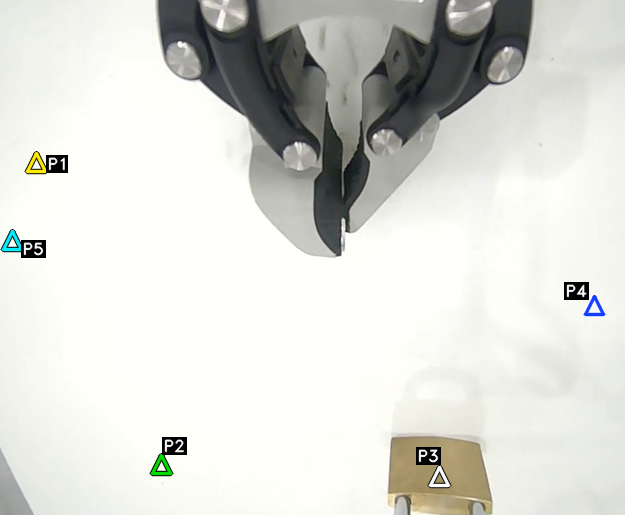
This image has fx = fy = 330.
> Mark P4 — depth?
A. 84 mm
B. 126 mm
B
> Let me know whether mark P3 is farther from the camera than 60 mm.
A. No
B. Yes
B
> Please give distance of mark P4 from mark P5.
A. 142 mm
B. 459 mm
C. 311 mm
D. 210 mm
C
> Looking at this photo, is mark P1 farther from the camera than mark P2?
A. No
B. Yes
A
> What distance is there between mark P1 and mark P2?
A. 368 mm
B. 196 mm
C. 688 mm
B
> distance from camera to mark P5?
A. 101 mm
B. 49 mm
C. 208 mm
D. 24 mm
C
